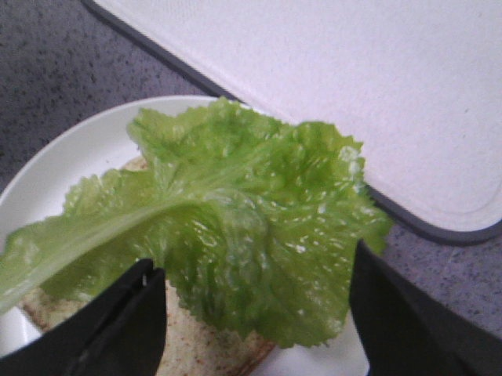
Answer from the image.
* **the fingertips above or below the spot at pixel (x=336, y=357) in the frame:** above
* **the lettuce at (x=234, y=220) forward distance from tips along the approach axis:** 1.8 inches
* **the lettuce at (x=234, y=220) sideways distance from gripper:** left 0.4 inches
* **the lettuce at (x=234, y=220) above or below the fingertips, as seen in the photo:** above
